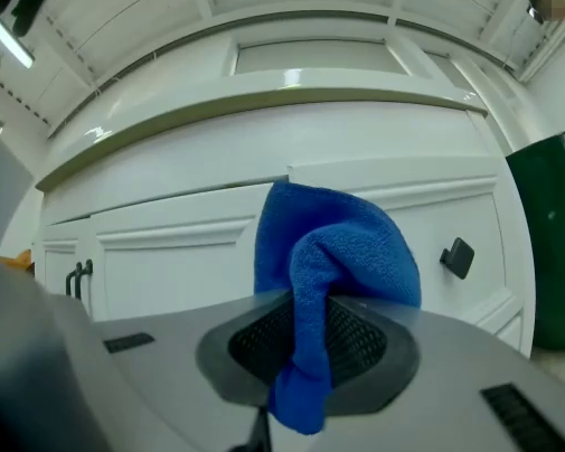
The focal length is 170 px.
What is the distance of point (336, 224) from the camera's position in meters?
0.095

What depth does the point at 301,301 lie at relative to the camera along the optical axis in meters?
0.095

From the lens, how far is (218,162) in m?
0.161

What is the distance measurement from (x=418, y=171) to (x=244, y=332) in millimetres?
178

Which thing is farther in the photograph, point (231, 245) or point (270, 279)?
point (231, 245)

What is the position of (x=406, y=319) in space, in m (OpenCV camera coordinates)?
(0.050, 0.041, 0.055)

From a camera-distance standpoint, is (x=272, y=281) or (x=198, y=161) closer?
(x=272, y=281)

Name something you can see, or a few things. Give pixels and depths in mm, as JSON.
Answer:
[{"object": "knob", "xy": [457, 259], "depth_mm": 98}, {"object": "cloth", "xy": [333, 261], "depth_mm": 91}]

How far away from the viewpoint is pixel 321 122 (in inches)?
6.07

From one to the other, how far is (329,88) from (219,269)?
0.215m

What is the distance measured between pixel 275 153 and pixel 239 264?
0.348ft

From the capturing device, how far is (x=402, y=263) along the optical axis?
0.258ft

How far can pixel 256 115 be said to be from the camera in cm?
16.6

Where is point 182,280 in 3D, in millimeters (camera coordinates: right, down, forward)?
(-94, 51, 149)

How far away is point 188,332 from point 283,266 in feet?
0.223

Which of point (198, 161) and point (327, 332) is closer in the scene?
point (327, 332)

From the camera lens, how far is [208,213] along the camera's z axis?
0.501ft

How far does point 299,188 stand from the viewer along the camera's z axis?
103 millimetres
